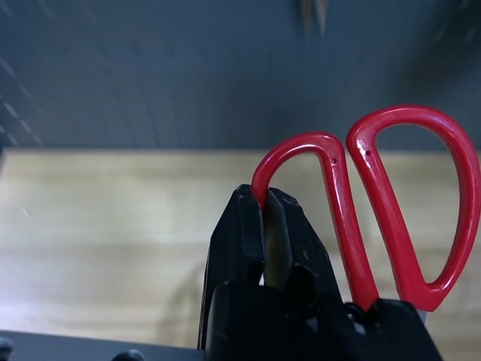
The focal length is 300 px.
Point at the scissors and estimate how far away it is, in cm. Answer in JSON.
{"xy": [426, 296], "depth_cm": 10.6}
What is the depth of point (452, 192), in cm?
32.9
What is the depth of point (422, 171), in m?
0.341
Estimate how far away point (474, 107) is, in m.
0.290
